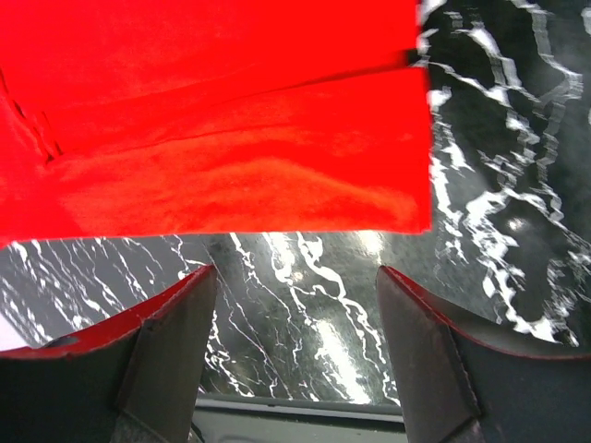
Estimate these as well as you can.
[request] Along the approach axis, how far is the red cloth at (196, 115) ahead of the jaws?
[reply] 17.0 cm
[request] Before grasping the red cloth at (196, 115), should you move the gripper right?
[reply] No
